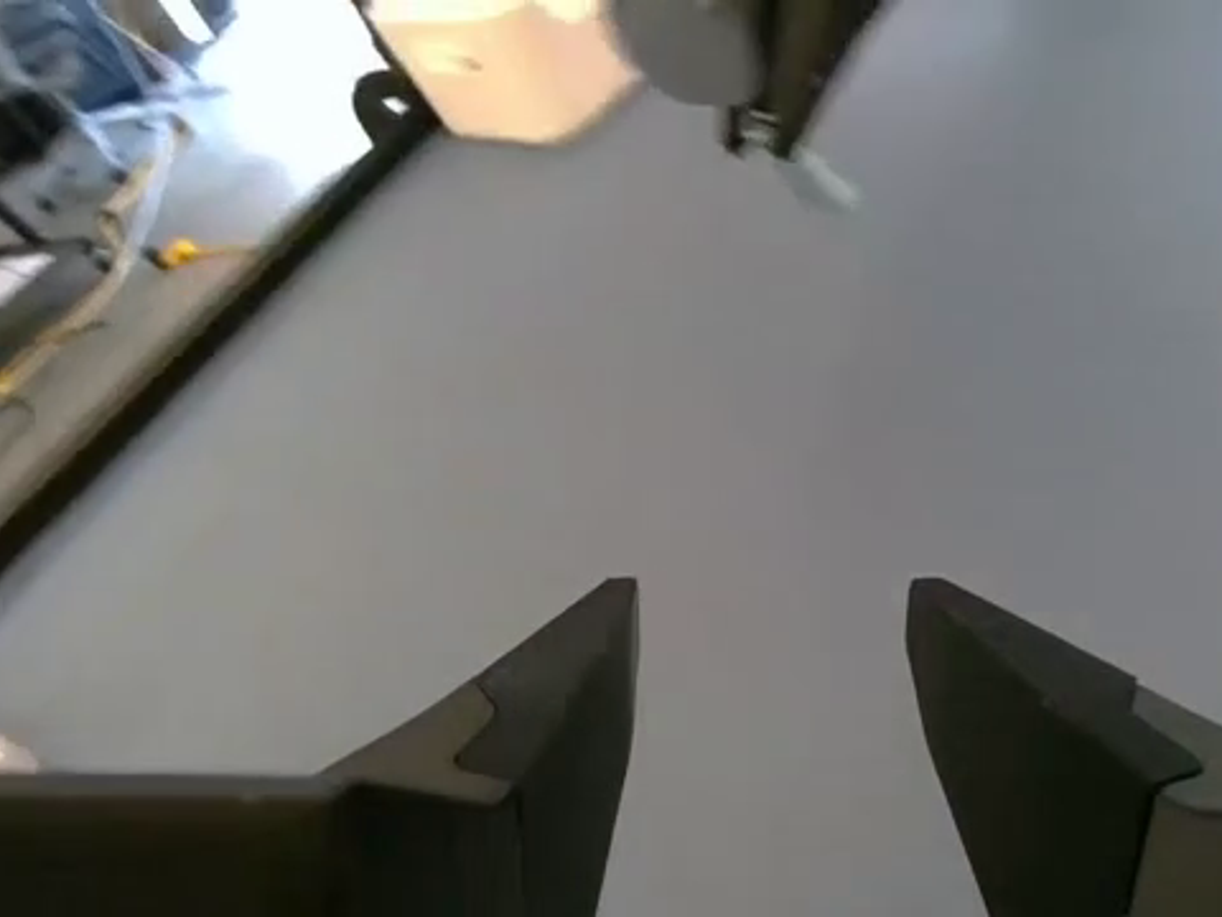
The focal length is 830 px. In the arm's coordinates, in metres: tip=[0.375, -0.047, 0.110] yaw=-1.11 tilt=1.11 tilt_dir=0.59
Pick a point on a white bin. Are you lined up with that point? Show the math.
White bin: pixel (520, 72)
Going straight down, the gripper lands at: (863, 870)
Offset right in the image: about -0.129 m
Offset up in the image: about 0.408 m
Image right, in the arm's axes = (cos(yaw), sin(yaw)) = (cos(-1.11), sin(-1.11)) = (0.445, -0.896)
Image up, in the arm's axes = (-sin(yaw), cos(yaw)) = (0.896, 0.445)
Move = offset right * image right + offset up * image up = -0.129 * (0.445, -0.896) + 0.408 * (0.896, 0.445) = (0.308, 0.297) m
Target = tip + move = (0.375, -0.047) + (0.308, 0.297) = (0.683, 0.250) m
Length of the move = sqrt(0.308^2 + 0.297^2) = 0.428 m
Lined up (within 0.02 m)? 0.428 >= 0.02, so no
